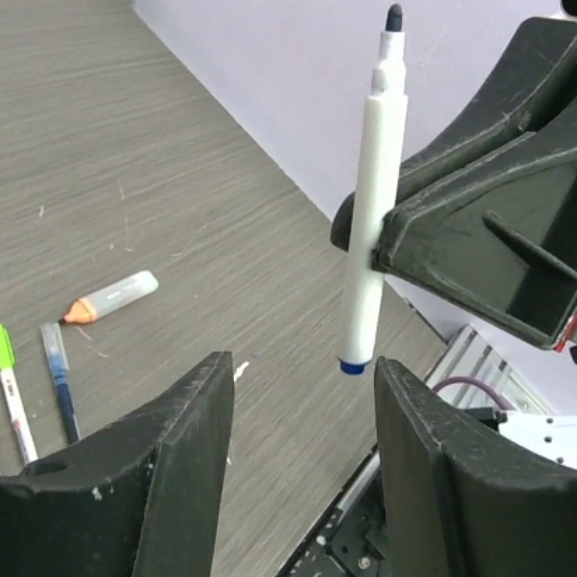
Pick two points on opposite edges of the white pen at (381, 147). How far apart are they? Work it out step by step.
Real span ≈ 8.7 cm
Edge pixels: (354, 375), (398, 5)
Span in pixels = √((398 - 354)² + (375 - 5)²) = 373 px
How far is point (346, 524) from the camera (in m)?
0.51
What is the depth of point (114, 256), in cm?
54.4
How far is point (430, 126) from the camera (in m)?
0.69
